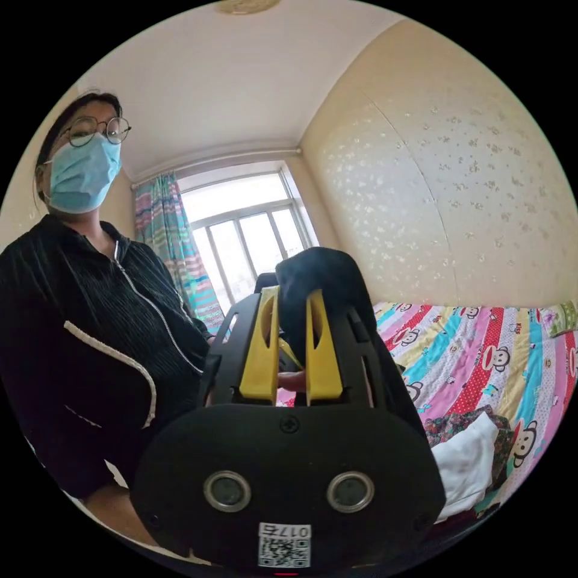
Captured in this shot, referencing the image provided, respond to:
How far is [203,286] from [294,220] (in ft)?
6.177

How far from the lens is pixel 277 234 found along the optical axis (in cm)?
271.4

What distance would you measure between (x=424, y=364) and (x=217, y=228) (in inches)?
118.75

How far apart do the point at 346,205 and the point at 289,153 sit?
156.2cm

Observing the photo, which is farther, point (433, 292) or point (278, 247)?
point (278, 247)

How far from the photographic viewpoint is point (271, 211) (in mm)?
2703

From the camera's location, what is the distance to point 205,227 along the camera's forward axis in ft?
7.722

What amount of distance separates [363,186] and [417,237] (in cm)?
98.2

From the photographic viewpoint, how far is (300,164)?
257.0cm

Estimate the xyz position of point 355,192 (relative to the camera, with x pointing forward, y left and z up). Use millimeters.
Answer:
(2009, -945, 1425)

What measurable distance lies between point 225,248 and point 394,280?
2488mm

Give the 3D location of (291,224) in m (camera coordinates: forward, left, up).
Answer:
(2.812, -0.060, 1.210)

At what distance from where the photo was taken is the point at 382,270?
6.903ft

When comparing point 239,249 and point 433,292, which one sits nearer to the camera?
point 433,292

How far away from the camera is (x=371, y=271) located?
2319 millimetres

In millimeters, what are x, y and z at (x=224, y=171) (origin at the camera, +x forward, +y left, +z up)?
(2271, 1063, 2041)

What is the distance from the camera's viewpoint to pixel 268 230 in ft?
8.816

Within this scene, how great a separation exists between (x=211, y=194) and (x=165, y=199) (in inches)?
32.74

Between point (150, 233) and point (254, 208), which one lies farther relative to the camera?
point (254, 208)

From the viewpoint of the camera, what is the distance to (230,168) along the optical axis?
89.04 inches

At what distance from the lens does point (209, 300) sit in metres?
2.075
